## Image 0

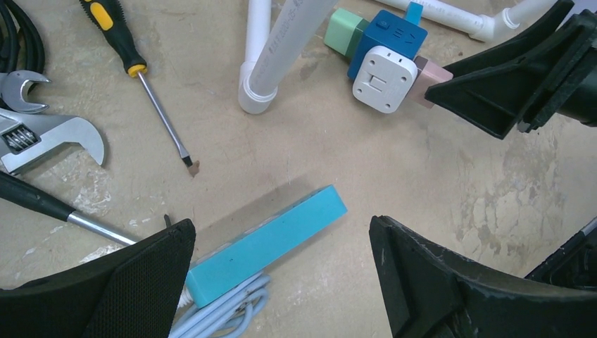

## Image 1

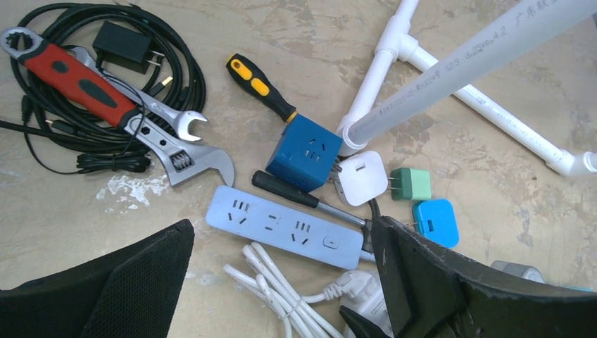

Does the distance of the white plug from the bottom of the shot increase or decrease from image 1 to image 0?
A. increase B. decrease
A. increase
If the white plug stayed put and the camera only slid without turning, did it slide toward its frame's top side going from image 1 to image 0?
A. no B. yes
A. no
